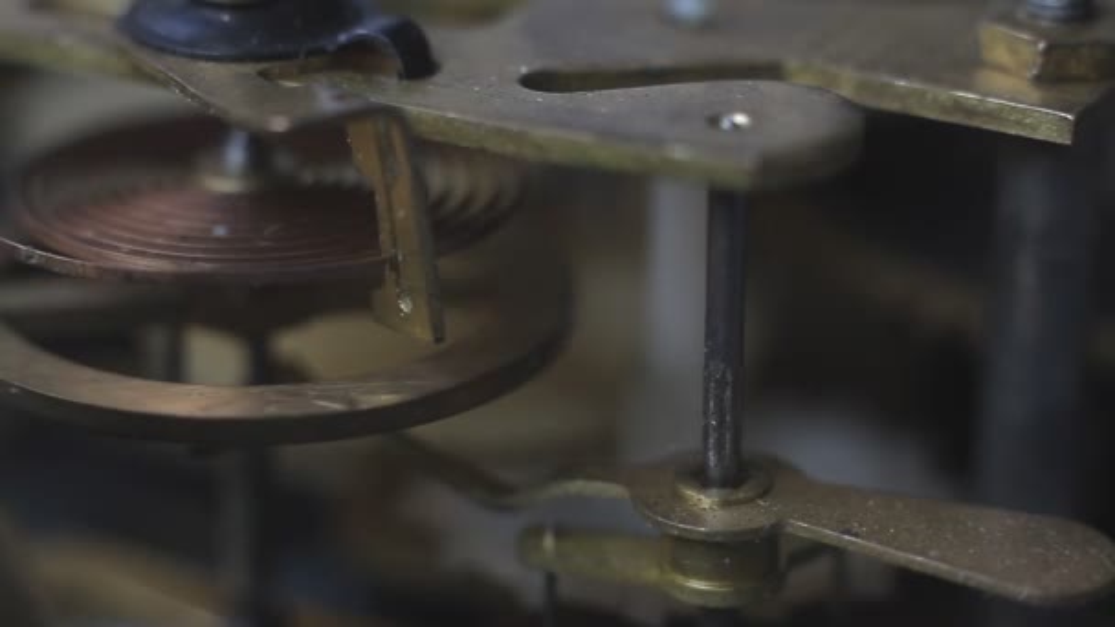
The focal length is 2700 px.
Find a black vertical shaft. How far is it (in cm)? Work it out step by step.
Location: (1037, 330)
Edge pixels: (1029, 506), (1048, 147)
Apparent span = sqrt((1048 - 1029)**2 + (506 - 147)**2) = 360 px
Real span ~ 1.4 cm
Distance from the camera = focal length * real span / apparent span = 2700 * 1.4 / 360 = 10.5 cm
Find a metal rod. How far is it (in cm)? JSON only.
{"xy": [725, 341], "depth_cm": 8.9}
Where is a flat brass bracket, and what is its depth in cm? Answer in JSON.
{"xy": [400, 228], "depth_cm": 8.9}
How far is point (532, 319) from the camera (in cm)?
10.0
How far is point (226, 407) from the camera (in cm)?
9.1
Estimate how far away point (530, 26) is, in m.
0.103
